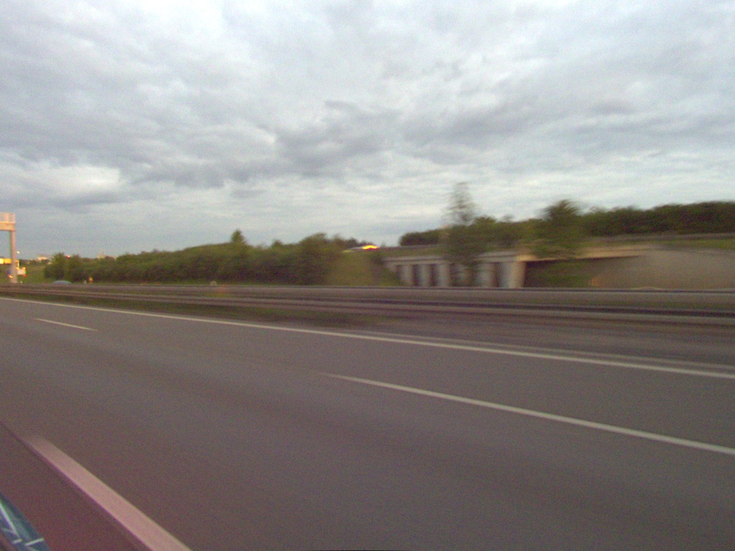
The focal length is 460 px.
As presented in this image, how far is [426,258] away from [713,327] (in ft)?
178

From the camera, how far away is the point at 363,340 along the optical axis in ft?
37.2

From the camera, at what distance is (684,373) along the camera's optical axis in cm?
701

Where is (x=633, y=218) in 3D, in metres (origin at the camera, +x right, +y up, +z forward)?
(37.51, 7.83, 65.34)

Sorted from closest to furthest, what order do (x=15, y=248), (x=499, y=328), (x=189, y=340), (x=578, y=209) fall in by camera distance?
1. (x=189, y=340)
2. (x=499, y=328)
3. (x=578, y=209)
4. (x=15, y=248)

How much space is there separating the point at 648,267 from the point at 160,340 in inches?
2093

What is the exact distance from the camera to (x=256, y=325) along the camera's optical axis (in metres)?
15.5

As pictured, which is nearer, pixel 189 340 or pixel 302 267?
pixel 189 340

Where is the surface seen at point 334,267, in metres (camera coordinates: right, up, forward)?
(-4.76, 1.03, 65.49)

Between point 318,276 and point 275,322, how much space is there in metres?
40.9

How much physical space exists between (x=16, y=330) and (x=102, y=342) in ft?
19.6

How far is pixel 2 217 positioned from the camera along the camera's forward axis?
48.9 m

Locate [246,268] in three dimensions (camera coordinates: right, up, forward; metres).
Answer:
(-18.11, 0.99, 68.16)

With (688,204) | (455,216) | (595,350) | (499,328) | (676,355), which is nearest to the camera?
(676,355)

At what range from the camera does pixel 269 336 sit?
40.4 ft

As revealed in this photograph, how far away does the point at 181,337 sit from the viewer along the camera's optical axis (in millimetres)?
12452

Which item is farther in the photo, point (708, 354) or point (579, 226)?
point (579, 226)

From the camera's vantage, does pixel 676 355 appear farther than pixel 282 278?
No

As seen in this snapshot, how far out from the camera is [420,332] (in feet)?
41.1

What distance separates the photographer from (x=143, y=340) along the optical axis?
1193 cm

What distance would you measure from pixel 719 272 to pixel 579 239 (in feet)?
68.9

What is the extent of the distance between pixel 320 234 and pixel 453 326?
2465 inches

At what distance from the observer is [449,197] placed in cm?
4195
